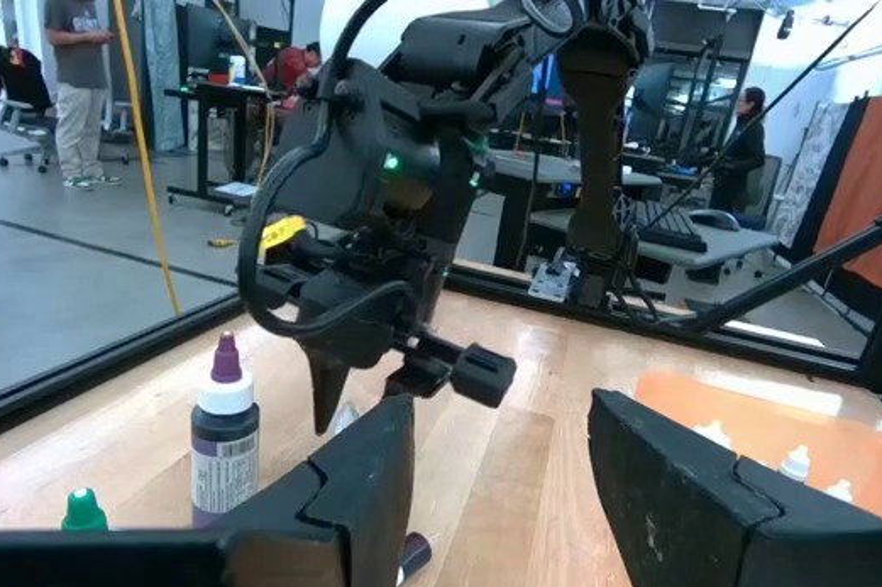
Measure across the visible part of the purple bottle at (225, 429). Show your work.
Actual span ≈ 3.3 cm
Edge pixels: (191, 429), (259, 430)
Span in pixels = √((259 - 191)² + (430 - 429)²) = 68 px
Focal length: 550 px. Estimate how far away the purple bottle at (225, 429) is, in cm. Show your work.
Distance from the camera = focal length × actual span / span in pixels = 550 × 3.3 / 68 = 26.7 cm
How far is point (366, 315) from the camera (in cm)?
28.3
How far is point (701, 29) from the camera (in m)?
4.019
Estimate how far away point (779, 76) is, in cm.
422.5
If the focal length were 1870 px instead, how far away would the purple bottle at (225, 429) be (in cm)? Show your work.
Distance from the camera = focal length × actual span / span in pixels = 1870 × 3.3 / 68 = 90.8 cm
